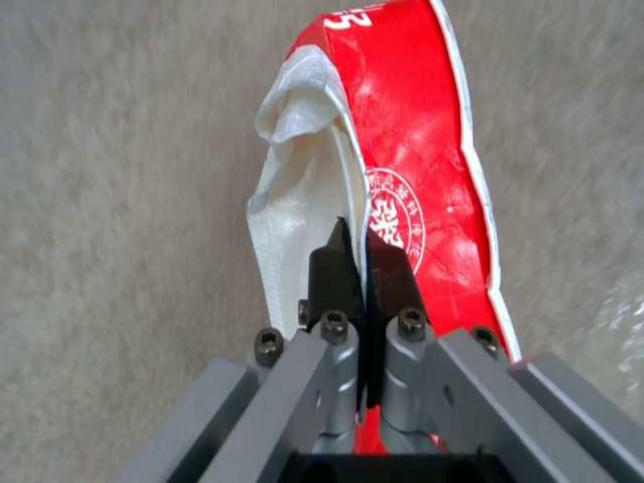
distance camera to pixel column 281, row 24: 229 mm.
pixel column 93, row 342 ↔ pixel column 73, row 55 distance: 147 mm.
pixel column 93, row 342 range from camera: 205 mm.
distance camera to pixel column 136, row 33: 226 mm.
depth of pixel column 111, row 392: 202 mm.
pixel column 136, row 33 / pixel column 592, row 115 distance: 318 mm.
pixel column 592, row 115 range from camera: 223 mm.
